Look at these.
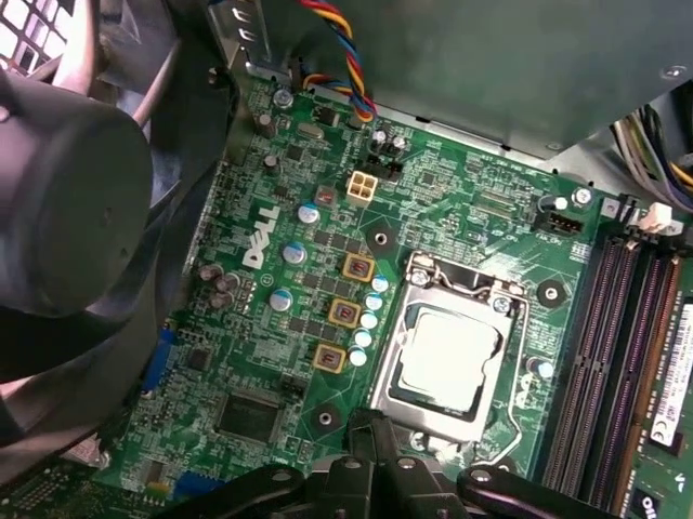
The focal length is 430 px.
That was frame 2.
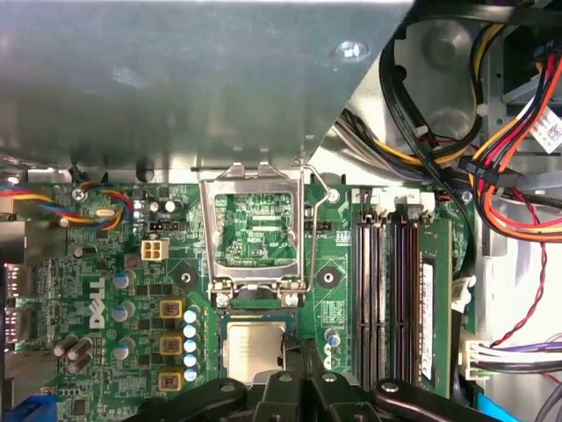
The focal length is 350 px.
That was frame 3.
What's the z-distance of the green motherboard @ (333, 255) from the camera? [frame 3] about 7.4 inches
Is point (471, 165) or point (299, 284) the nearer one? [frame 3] point (471, 165)
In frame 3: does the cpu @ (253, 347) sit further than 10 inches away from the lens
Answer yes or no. no
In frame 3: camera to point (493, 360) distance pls about 6.2 inches
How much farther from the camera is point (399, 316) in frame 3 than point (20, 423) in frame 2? 3.9 inches
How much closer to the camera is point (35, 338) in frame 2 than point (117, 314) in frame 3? 3.5 inches
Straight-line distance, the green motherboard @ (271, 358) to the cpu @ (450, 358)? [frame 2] about 2.8 inches
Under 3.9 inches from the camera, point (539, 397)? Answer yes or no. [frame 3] no
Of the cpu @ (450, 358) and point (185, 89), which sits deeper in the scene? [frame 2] the cpu @ (450, 358)
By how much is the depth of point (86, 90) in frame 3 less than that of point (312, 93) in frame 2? 4.1 inches
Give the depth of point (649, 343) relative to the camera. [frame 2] about 6.9 inches
